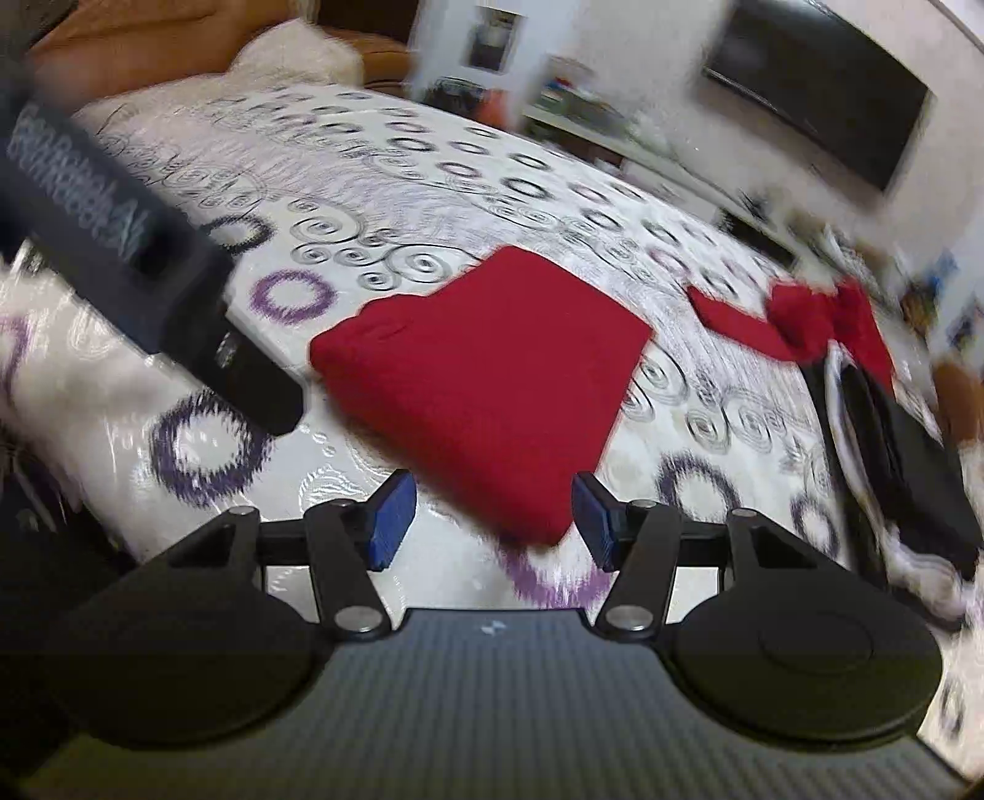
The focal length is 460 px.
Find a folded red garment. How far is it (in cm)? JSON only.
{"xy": [486, 376], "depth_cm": 22.7}
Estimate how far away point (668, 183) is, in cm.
177.3
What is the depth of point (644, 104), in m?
1.88
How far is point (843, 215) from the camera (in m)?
1.74
